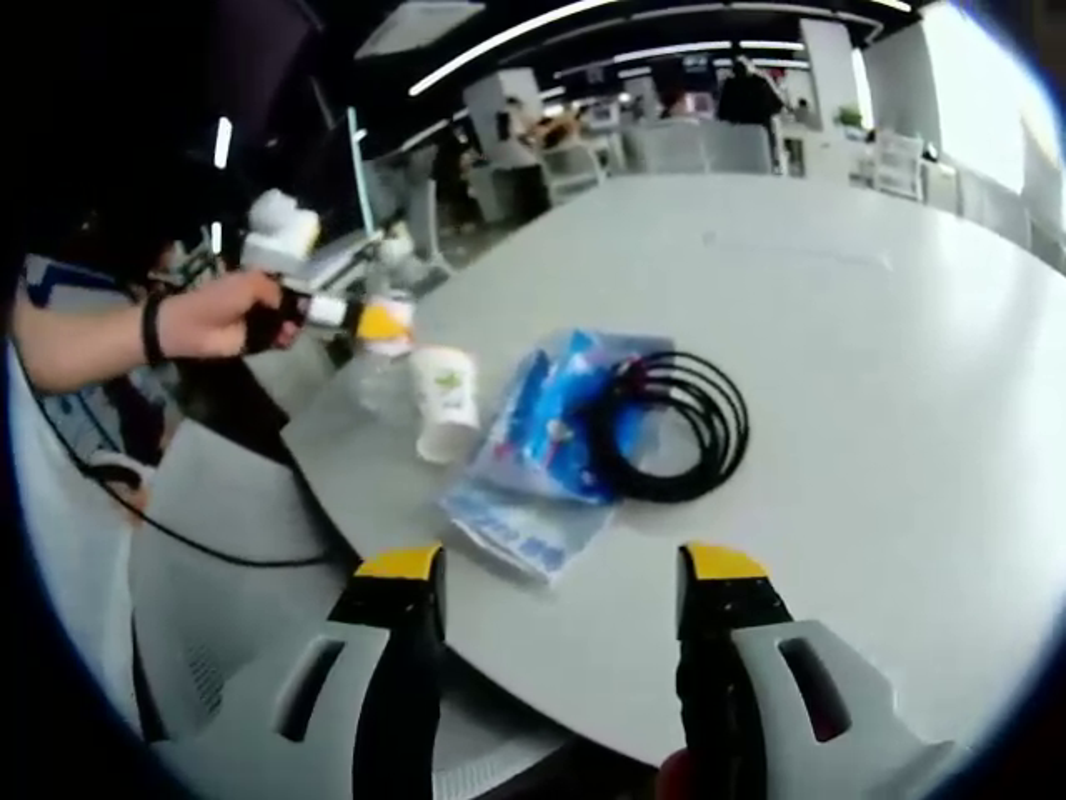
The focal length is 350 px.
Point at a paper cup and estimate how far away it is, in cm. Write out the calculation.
Position in the image: (445, 374)
Opposite edges: (442, 347), (449, 462)
Apparent size = sqrt((449 - 442)^2 + (462 - 347)^2) = 115 px
Real size ≈ 9.8 cm
Distance from the camera = focal length * real size / apparent size = 350 * 9.8 / 115 = 29.8 cm
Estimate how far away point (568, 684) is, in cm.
13.9
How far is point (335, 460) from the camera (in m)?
0.333
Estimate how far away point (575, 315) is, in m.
0.401
